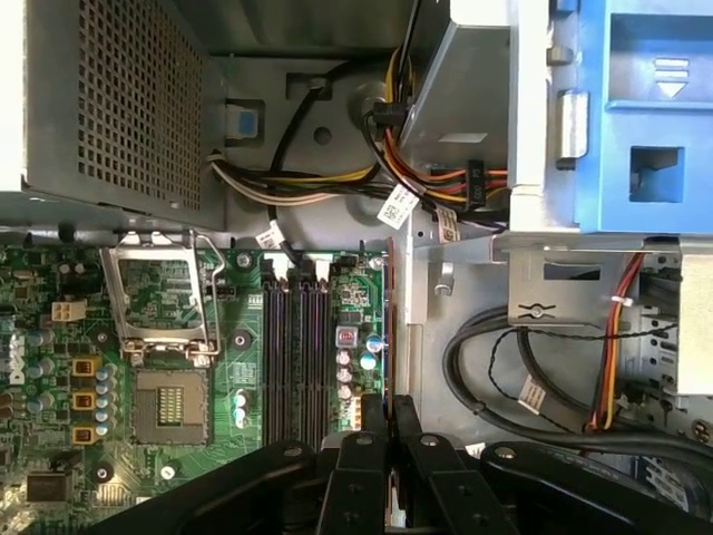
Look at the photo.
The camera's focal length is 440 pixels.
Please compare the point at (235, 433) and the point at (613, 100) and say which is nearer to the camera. The point at (613, 100).
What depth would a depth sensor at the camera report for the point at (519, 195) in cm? 9.5 centimeters.
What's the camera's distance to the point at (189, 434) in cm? 24.0 centimeters.
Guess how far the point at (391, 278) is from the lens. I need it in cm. 24.2 centimeters.
